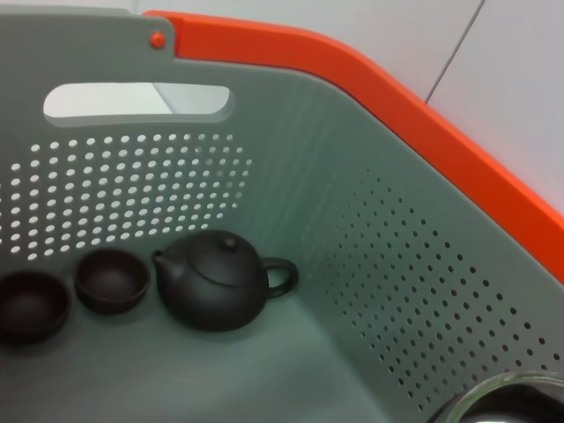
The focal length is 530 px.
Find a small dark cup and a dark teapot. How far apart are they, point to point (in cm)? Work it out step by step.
Small dark cup: at (112, 278), depth: about 36.6 cm
Dark teapot: at (212, 277), depth: about 35.3 cm
Difference in the image plane: about 7.0 cm
Depth difference = 36.6 - 35.3 = 1.3 cm
Distance = sqrt(difference in the image plane^2 + depth difference^2) = sqrt(7.0^2 + 1.3^2) = 7.1 cm
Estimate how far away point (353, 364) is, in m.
0.390
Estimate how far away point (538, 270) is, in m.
0.274
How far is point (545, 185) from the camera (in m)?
0.287
